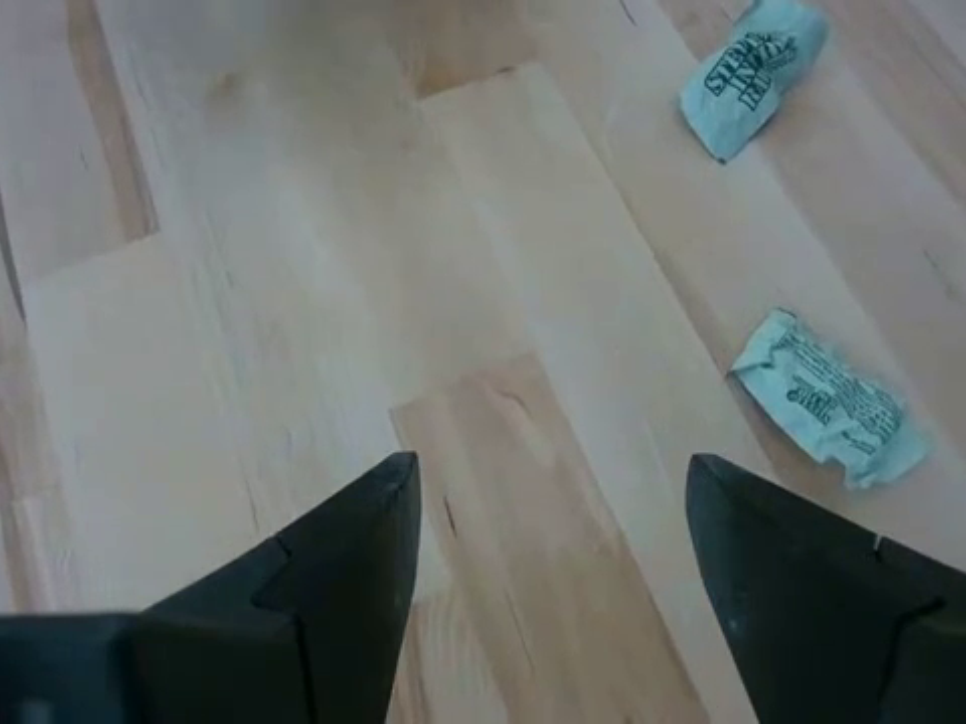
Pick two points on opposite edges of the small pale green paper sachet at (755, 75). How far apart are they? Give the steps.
Physical size ≈ 2.3 cm
Edge pixels: (724, 49), (781, 97)
Size in pixels = √((781 − 724)² + (97 − 49)²) = 75 px
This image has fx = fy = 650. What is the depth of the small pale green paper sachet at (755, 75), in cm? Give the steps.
Distance = focal length × physical size ÷ size in pixels = 650 × 2.3 ÷ 75 = 19.9 cm
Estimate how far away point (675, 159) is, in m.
0.199
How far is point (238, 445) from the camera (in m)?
0.173
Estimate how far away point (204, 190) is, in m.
0.199
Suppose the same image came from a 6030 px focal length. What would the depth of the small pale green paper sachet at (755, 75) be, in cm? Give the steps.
Distance = focal length × physical size ÷ size in pixels = 6030 × 2.3 ÷ 75 = 184.9 cm
